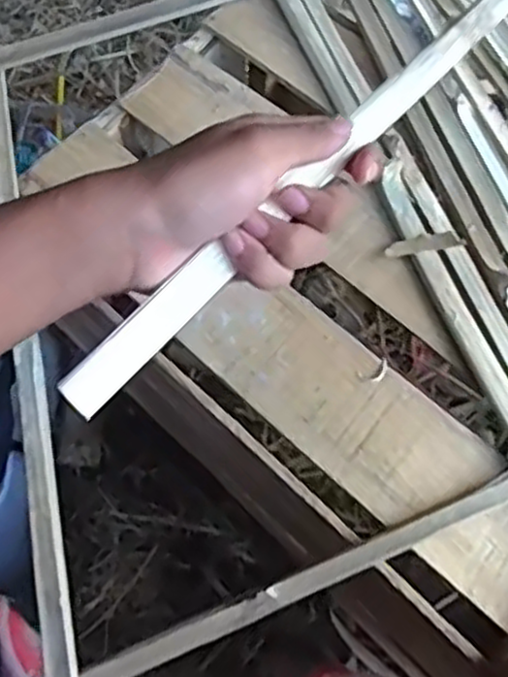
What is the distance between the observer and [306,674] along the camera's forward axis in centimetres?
82.0

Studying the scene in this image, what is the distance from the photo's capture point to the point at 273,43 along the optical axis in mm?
646

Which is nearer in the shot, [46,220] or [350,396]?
[46,220]

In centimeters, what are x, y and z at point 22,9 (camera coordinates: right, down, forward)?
(-34.5, -48.8, 100.3)

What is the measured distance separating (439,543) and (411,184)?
26.2 centimetres

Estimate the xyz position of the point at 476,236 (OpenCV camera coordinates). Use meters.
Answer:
(0.172, -0.082, 0.576)

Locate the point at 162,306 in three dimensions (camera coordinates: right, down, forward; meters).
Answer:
(-0.042, -0.016, 0.335)

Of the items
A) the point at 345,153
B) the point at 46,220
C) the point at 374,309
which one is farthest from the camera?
the point at 374,309

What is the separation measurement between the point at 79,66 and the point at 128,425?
1.676ft

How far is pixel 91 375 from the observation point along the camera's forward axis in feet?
1.071

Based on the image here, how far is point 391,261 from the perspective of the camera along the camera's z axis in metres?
0.585

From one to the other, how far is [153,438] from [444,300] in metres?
0.396

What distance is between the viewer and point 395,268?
58.4 centimetres

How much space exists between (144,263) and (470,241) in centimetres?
32.7

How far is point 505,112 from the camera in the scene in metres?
0.616

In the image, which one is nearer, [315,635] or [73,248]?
[73,248]

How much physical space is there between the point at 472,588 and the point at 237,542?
0.347 metres

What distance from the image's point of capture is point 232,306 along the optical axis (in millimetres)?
576

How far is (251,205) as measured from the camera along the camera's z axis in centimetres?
32.6

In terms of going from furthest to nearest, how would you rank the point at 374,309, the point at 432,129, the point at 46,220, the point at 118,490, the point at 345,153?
the point at 374,309
the point at 118,490
the point at 432,129
the point at 345,153
the point at 46,220

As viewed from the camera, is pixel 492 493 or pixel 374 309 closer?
pixel 492 493

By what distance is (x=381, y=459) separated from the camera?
546 mm

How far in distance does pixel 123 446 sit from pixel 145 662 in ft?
1.211
